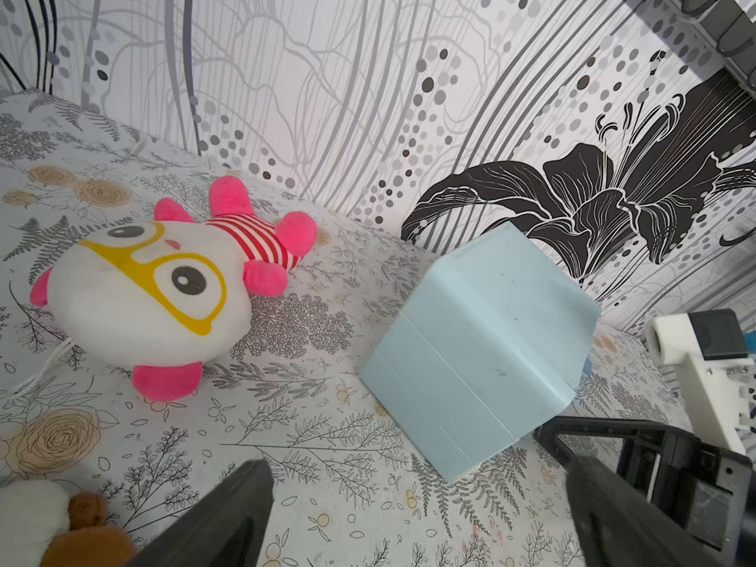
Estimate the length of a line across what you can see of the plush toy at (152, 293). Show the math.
Physical size ≈ 18.5 cm
Opposite edges: (96, 356), (246, 191)
Size in the image = √((246 - 96)² + (356 - 191)²) = 223 px
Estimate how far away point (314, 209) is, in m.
0.48
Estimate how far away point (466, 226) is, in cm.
55.4
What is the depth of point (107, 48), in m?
0.35
